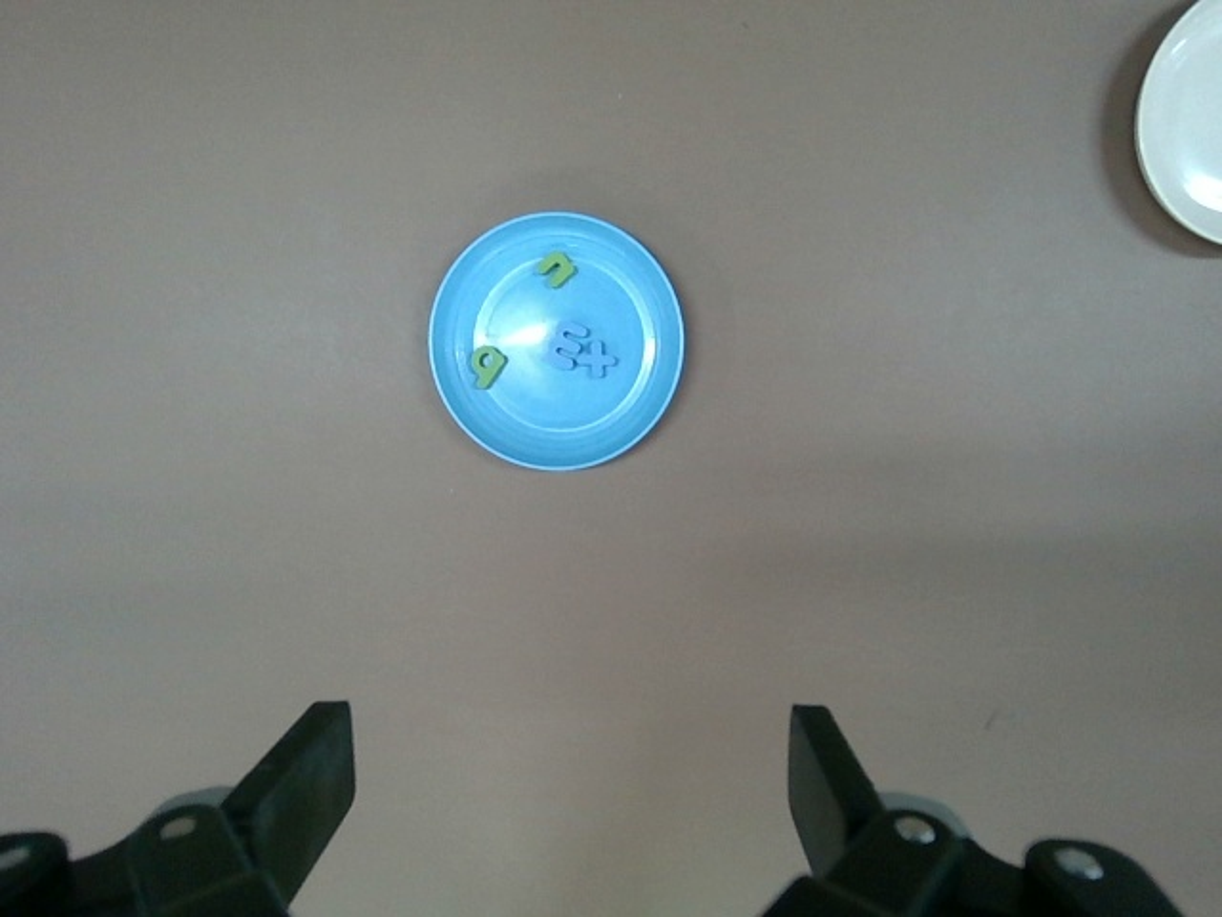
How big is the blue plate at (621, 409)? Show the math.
True size ≈ 19.9 cm
Edge pixels: (556, 213), (556, 470)
Apparent size = 470 - 213 = 257 px
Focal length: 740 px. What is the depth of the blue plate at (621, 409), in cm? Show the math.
Depth = focal length * true size / apparent size = 740 * 19.9 / 257 = 57.3 cm
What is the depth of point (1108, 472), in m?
0.601
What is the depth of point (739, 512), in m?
0.611
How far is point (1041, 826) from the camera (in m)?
0.635
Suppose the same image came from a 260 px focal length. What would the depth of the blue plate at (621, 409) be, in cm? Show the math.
Depth = focal length * true size / apparent size = 260 * 19.9 / 257 = 20.1 cm
